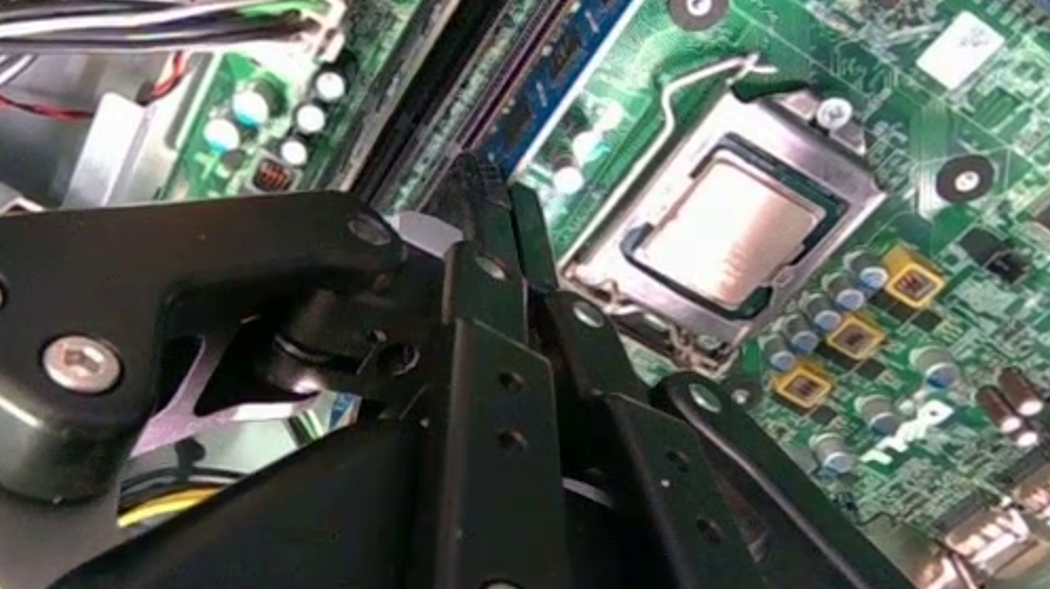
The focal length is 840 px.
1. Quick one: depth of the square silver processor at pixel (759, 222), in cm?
18.8 cm
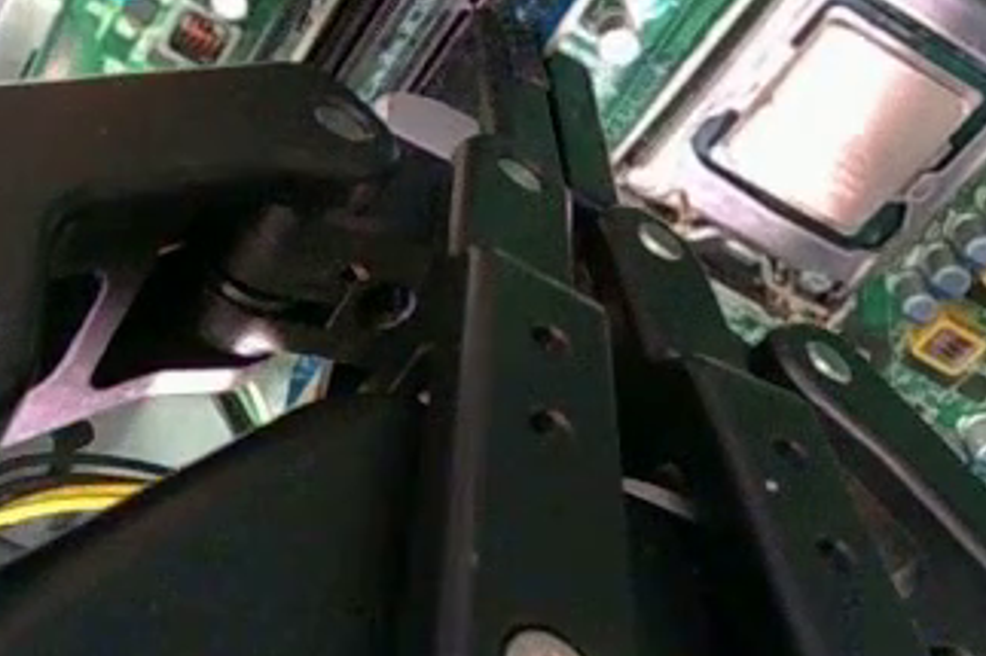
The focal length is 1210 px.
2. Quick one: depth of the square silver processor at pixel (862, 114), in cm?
19.3 cm
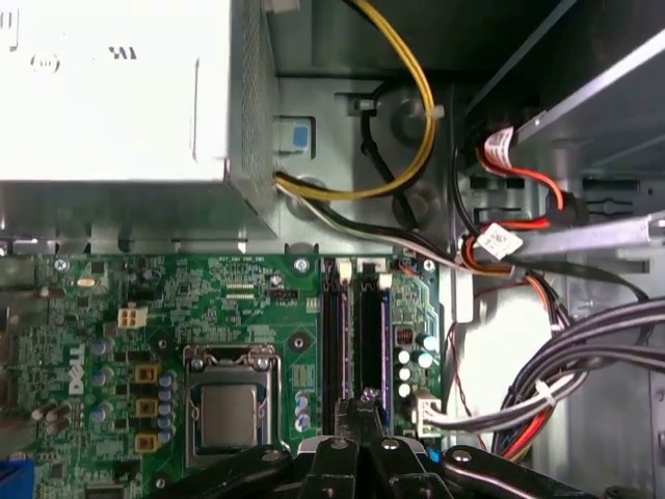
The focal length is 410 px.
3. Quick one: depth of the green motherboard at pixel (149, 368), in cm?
21.9 cm
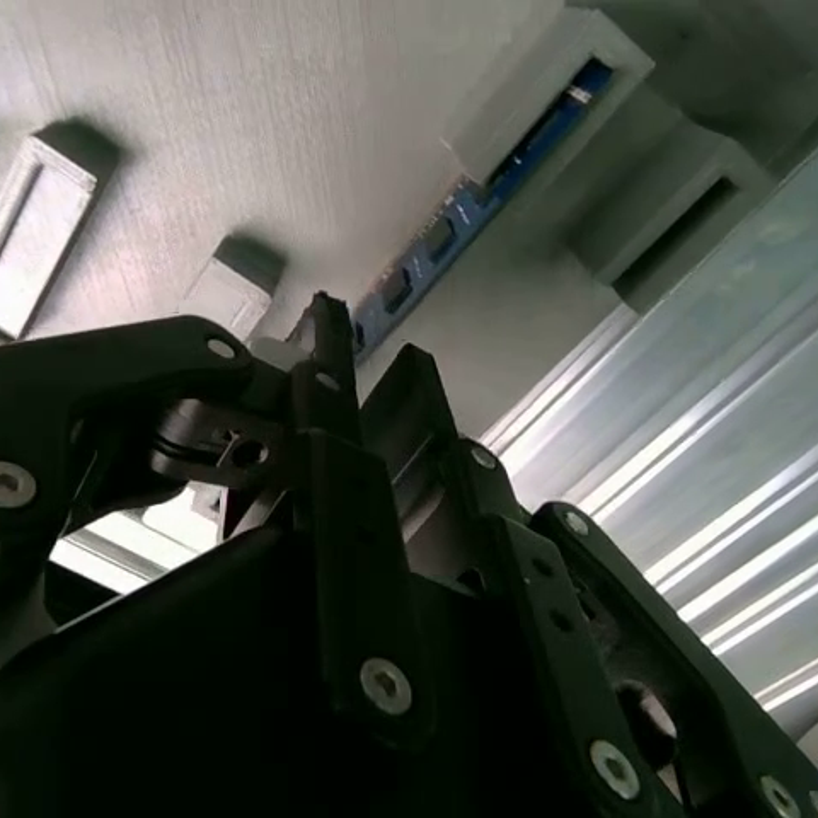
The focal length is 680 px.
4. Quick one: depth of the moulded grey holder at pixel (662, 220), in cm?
13.4 cm
